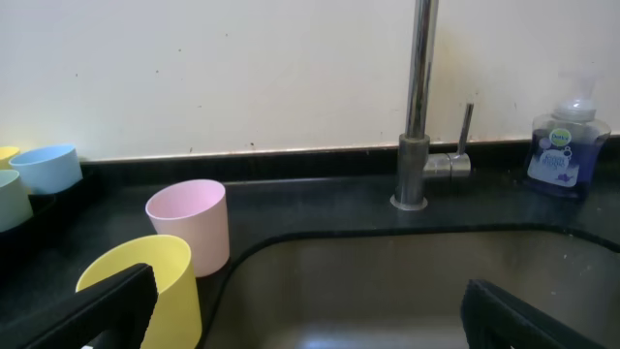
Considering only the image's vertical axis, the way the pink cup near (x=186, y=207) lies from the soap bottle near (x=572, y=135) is down.
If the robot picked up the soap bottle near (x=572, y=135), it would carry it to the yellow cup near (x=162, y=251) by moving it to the left in the frame.
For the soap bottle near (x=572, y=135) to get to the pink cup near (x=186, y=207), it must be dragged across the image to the left.
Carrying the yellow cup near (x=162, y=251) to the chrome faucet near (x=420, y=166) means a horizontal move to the right in the frame.
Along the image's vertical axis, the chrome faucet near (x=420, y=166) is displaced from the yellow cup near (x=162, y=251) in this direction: up.
